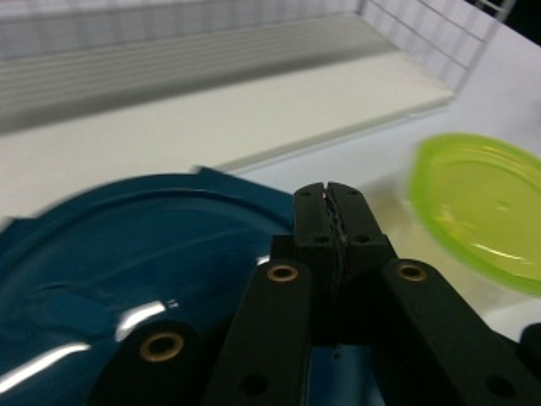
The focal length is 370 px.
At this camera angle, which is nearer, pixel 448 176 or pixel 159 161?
pixel 448 176

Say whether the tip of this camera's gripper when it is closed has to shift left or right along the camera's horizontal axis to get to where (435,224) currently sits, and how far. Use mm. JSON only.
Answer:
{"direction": "right", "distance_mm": 64}

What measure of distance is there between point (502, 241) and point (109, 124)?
246 millimetres

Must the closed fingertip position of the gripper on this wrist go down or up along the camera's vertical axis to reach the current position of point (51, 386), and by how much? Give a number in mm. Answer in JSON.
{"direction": "down", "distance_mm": 46}

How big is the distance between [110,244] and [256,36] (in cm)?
27.4

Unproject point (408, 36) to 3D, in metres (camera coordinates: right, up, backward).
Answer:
(0.162, 0.195, -0.420)

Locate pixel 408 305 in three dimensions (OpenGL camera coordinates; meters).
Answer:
(0.024, -0.018, -0.062)

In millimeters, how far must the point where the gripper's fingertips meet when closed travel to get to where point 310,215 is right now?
20

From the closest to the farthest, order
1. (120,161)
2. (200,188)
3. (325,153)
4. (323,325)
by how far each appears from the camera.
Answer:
1. (323,325)
2. (200,188)
3. (120,161)
4. (325,153)

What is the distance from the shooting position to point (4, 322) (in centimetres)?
11.8

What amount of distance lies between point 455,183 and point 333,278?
144 mm

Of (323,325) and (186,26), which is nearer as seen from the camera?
(323,325)

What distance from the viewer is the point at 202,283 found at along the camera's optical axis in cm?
13.3

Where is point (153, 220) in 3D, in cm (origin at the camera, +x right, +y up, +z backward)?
(-4.6, -0.7, -14.7)

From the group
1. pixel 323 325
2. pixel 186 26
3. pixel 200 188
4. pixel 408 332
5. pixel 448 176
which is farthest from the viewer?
pixel 186 26

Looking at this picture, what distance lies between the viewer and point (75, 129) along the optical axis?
246 millimetres

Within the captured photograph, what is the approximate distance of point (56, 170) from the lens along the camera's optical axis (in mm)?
225

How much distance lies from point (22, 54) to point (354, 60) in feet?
0.90

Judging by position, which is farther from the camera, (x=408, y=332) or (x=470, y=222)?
(x=470, y=222)

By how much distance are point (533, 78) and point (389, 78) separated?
0.20 meters

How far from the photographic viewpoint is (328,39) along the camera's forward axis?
35.9 centimetres

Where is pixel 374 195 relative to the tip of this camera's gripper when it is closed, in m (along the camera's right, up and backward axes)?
(0.059, 0.013, -0.147)

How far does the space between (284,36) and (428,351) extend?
1.154ft

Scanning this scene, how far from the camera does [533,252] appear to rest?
0.17 m

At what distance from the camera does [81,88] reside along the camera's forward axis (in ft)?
0.89

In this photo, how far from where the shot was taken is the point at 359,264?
80 millimetres

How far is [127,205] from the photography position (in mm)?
150
